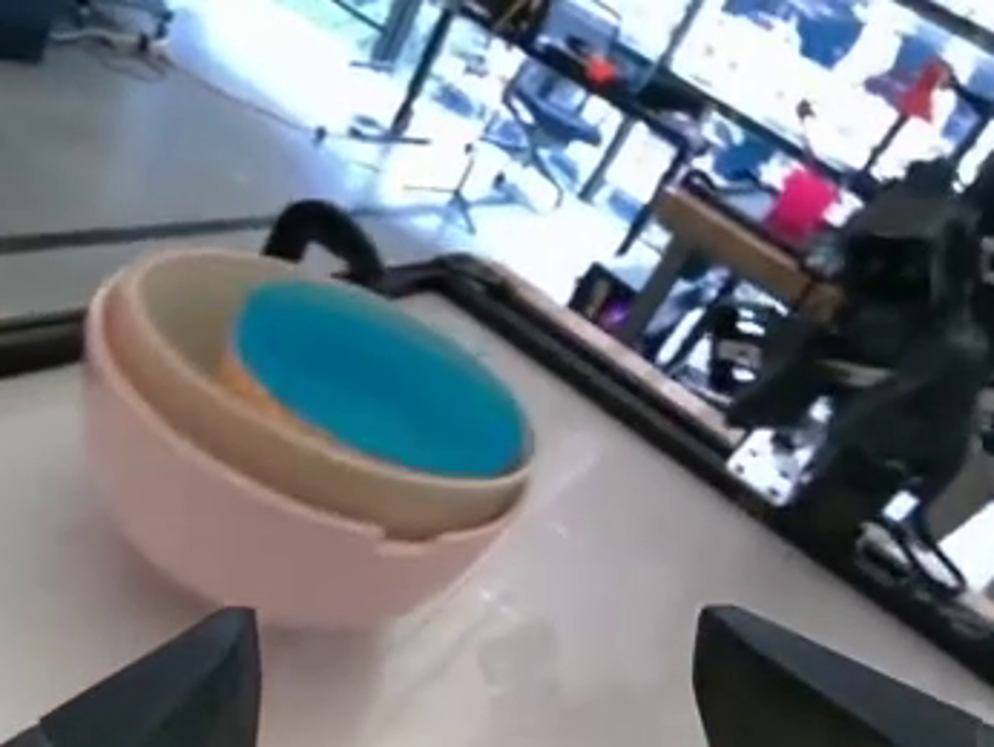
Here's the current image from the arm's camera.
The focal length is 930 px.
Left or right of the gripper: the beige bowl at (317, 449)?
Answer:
Left.
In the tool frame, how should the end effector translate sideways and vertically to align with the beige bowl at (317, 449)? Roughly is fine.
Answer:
3 cm left and 3 cm down.
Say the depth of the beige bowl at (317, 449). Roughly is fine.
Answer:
29 cm.
